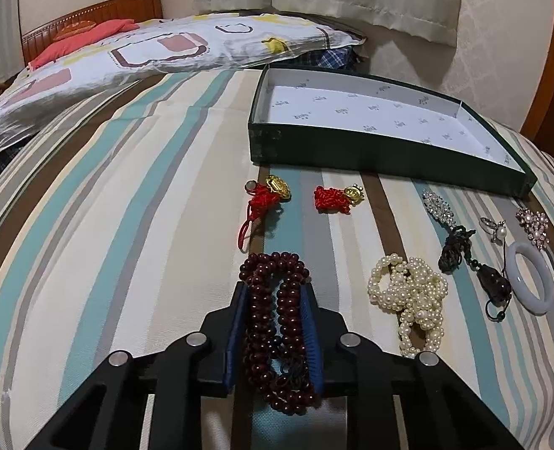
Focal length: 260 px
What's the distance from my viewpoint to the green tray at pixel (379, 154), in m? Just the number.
0.19

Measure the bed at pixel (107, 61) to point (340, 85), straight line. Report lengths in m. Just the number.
0.55

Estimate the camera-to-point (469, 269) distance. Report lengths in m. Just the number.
0.14

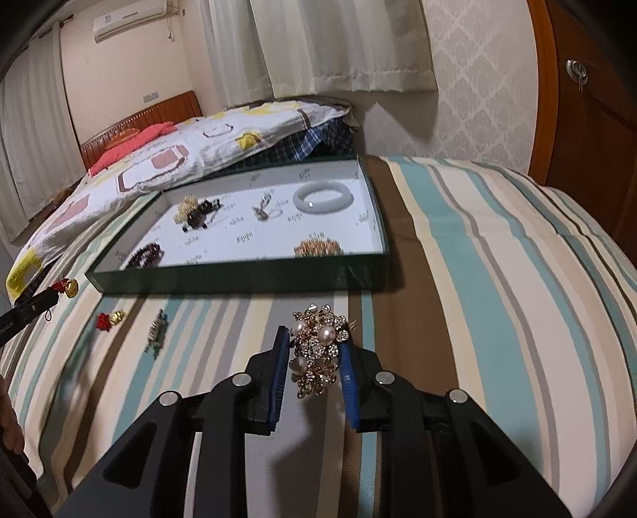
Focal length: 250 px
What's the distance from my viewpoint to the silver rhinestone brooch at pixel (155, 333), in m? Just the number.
0.16

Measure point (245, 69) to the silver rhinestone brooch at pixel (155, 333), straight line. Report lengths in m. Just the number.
1.40

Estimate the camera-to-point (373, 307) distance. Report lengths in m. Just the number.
0.16

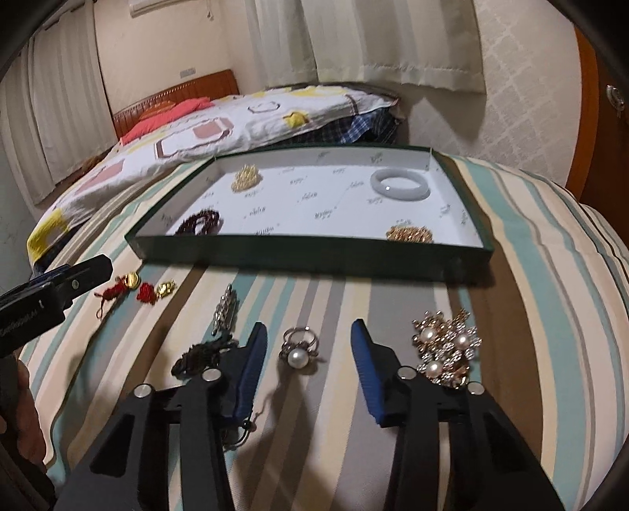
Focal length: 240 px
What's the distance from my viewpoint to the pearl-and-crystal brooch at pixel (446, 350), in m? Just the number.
0.11

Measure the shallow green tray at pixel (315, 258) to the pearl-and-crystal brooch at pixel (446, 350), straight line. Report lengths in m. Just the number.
0.10

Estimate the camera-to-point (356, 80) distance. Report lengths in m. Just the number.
0.75

